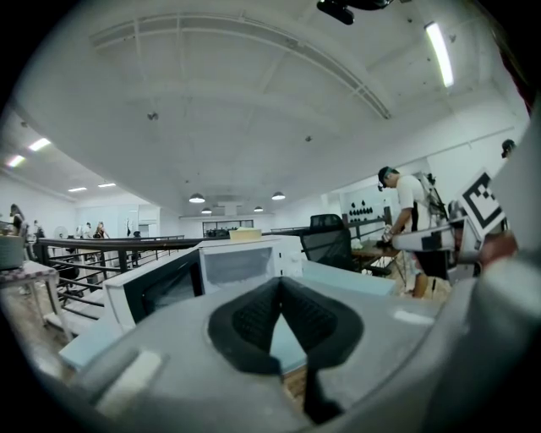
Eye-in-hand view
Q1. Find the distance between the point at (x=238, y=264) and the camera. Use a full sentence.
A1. The z-distance from the camera to the point at (x=238, y=264) is 27.3 in.

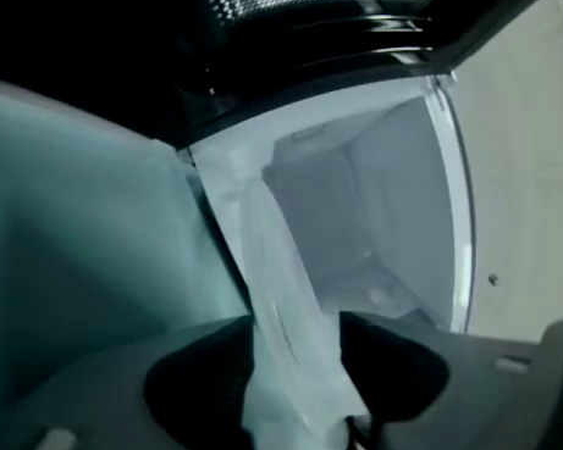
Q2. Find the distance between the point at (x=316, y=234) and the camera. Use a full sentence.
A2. The z-distance from the camera to the point at (x=316, y=234) is 15.6 in.

